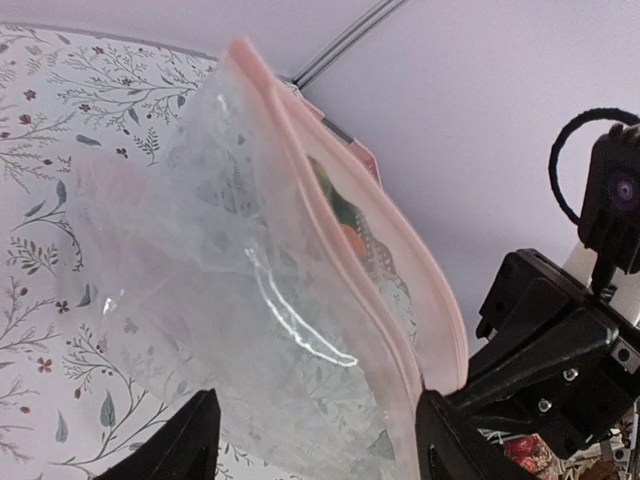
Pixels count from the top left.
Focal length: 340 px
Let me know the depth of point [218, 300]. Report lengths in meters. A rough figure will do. 0.31 meters.
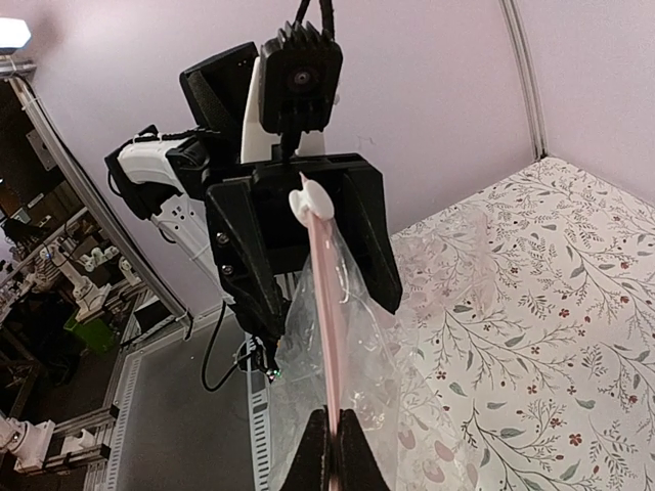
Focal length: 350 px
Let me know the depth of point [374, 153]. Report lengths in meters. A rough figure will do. 0.73 meters.
